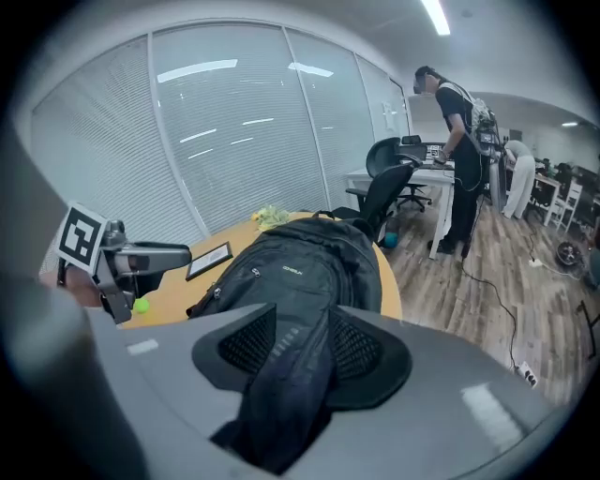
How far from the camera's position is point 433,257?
1.063 m

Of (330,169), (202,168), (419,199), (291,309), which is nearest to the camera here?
(291,309)

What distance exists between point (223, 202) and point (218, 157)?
29.8 centimetres

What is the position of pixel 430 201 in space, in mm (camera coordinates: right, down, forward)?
(2094, -575, 1802)

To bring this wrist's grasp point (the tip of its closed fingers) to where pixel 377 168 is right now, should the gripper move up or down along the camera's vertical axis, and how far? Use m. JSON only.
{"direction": "up", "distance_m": 0.364}

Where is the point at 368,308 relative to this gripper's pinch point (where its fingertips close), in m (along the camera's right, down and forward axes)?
(0.086, 0.034, 0.042)

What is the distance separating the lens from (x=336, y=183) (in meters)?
1.392

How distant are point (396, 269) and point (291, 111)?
1.622 metres

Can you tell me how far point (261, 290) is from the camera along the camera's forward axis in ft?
0.921

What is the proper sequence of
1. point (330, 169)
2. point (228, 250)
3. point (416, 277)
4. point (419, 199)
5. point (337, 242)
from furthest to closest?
1. point (419, 199)
2. point (330, 169)
3. point (416, 277)
4. point (228, 250)
5. point (337, 242)

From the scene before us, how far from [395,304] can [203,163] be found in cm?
109.9

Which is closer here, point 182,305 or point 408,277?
point 182,305

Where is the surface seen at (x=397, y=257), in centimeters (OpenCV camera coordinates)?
(93.6, 20.8, 124.0)

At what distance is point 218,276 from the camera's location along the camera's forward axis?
16.46 inches

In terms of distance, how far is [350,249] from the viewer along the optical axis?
0.829 ft

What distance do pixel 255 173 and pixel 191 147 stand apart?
45.6 centimetres

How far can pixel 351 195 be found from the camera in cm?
156.1

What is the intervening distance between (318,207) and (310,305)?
120.3 cm

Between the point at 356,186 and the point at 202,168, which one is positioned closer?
the point at 202,168

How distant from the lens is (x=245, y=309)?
0.092 meters

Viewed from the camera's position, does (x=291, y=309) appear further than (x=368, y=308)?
Yes

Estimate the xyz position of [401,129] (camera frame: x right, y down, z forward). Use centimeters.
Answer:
(194.8, -209.0, 203.5)

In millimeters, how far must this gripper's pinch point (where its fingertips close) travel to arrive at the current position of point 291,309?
136

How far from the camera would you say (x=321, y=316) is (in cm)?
19.8

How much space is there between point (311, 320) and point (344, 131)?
1693mm

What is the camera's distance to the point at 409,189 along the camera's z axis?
2003 millimetres

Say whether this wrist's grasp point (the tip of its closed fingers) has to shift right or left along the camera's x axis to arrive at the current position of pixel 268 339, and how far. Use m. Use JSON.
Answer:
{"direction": "left", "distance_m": 0.020}
